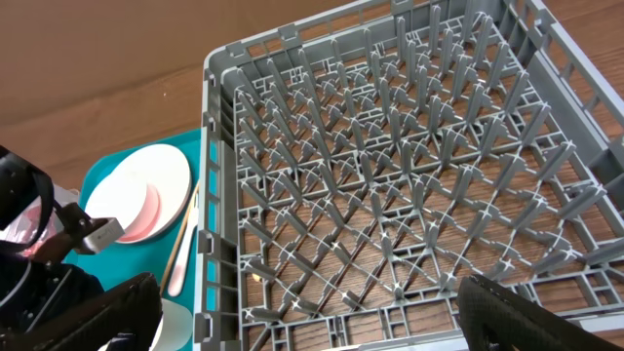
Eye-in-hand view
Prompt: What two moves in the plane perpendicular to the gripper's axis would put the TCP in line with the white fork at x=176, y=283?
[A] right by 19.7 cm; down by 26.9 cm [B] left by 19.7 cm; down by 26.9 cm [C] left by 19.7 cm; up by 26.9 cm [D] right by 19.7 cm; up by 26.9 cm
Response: [B] left by 19.7 cm; down by 26.9 cm

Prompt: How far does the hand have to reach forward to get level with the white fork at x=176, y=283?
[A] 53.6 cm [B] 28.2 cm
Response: [B] 28.2 cm

